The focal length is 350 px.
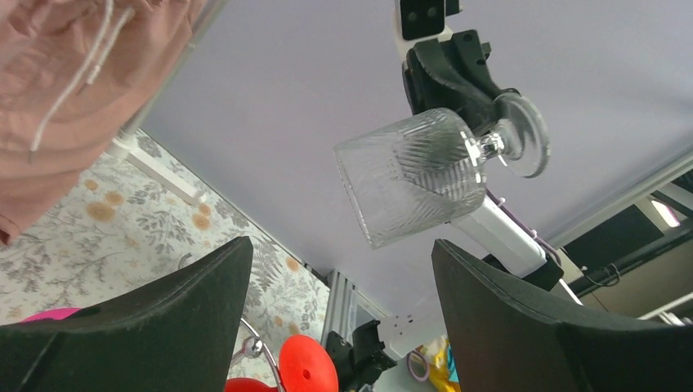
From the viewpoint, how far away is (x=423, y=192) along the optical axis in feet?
0.614

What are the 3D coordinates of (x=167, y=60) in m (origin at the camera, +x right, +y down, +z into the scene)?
(-0.252, -0.195, 0.485)

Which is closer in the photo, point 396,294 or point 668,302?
point 396,294

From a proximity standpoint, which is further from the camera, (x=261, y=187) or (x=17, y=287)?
(x=261, y=187)

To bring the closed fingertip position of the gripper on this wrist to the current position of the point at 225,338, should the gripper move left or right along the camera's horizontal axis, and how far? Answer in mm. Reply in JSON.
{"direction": "left", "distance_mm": 39}

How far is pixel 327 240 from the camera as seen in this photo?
3.037 feet

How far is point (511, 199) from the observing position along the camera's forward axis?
33.22 inches

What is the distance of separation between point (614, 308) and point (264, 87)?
182.36 inches

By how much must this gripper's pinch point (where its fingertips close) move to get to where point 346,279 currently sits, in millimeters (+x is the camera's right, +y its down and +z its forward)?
(-2, 203, 825)

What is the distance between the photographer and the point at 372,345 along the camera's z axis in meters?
0.621

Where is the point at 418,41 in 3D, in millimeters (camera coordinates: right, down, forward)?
(66, -151, 332)

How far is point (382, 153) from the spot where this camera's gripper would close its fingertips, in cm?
6.3

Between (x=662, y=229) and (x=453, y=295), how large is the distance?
107.3 cm

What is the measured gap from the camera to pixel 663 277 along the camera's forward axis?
3.802 meters

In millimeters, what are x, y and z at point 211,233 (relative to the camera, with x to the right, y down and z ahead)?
(-276, 67, 706)

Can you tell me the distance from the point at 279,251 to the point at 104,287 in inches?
15.66

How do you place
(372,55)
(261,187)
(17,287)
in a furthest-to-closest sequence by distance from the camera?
1. (261,187)
2. (372,55)
3. (17,287)

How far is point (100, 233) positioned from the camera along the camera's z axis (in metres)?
0.528

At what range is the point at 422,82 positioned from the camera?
30.6 cm

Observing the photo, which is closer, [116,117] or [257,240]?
[116,117]

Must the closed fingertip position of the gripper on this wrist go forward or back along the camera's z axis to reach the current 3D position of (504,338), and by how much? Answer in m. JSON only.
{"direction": "back", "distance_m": 0.066}

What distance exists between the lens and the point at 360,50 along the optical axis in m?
0.727

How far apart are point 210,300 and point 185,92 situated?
2.636 ft

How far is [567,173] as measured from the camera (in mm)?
807

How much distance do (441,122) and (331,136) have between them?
0.624m

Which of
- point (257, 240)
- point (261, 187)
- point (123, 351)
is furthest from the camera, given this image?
point (261, 187)

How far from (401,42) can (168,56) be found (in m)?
0.336
